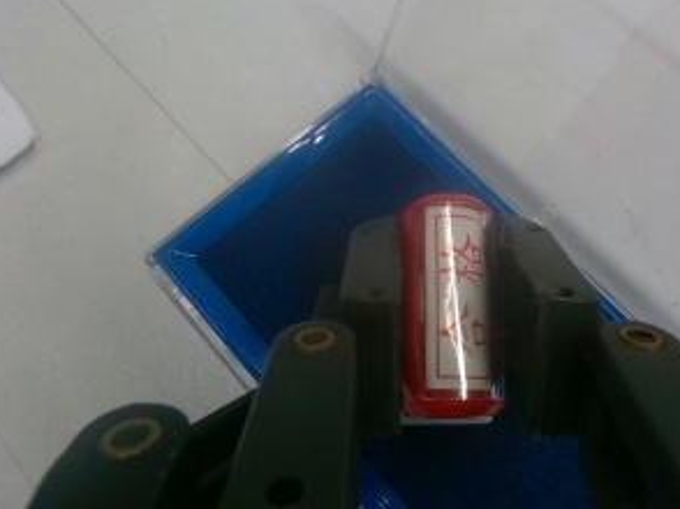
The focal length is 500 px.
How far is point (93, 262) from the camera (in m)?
0.150
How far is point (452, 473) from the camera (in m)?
0.124
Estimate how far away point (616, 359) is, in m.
0.065
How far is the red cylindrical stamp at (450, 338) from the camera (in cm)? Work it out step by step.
True size ~ 4.0 cm
Endpoints: (449, 195), (452, 417)
Size in the image = sqrt((452 - 449)**2 + (417 - 195)**2) = 222 px
Distance = focal length * true size / size in the image = 500 * 4.0 / 222 = 9.0 cm
